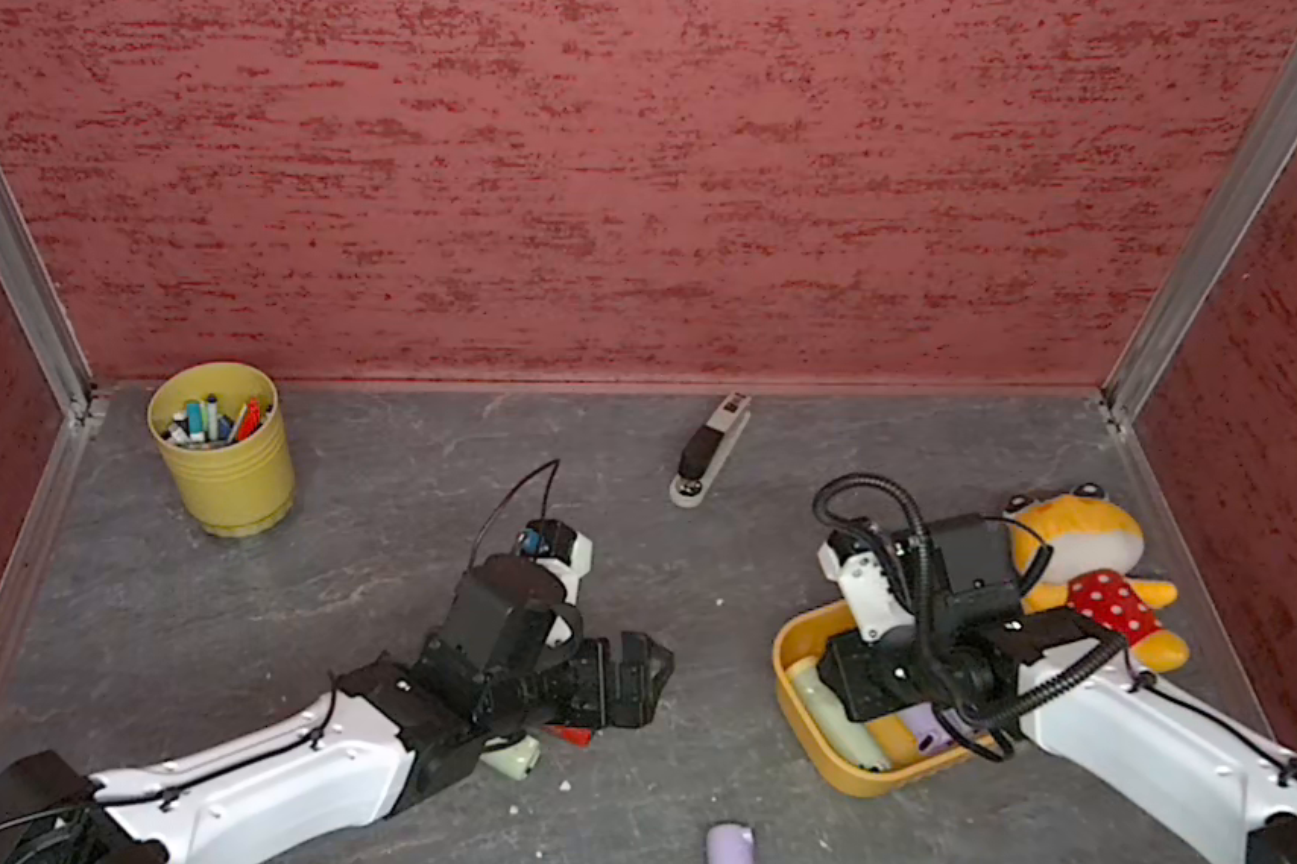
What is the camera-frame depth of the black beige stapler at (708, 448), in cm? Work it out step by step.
Edges: (679, 505), (736, 391)
Real span ≈ 13.9 cm
Span in the image = sqrt((736 - 679)^2 + (505 - 391)^2) = 127 px
Focal length ≈ 1100 px
Depth = focal length * real span / span in the image = 1100 * 13.9 / 127 = 120.4 cm
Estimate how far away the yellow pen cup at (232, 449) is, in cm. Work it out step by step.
Edges: (196, 365), (268, 533)
Real span ≈ 17.3 cm
Span in the image = sqrt((268 - 196)^2 + (533 - 365)^2) = 183 px
Depth = focal length * real span / span in the image = 1100 * 17.3 / 183 = 104.0 cm
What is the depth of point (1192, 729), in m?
0.546
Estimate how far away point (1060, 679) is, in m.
0.566
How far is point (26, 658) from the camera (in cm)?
102.0
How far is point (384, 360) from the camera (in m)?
1.241
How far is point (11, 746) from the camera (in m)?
0.976
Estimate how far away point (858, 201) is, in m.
1.064
